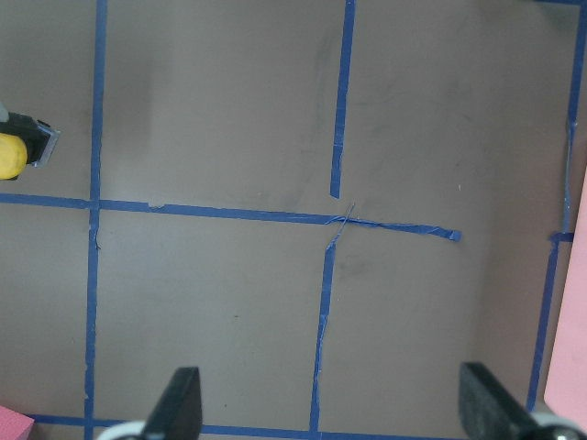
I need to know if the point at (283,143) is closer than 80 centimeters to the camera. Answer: yes
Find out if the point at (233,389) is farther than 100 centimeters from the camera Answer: no
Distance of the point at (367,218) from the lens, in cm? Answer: The point at (367,218) sits about 43.7 centimeters away.
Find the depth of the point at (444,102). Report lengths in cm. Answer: Approximately 42.6 centimeters.
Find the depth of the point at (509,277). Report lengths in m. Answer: Its depth is about 0.447 meters.
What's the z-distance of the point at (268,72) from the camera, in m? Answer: The depth is 0.419 meters.
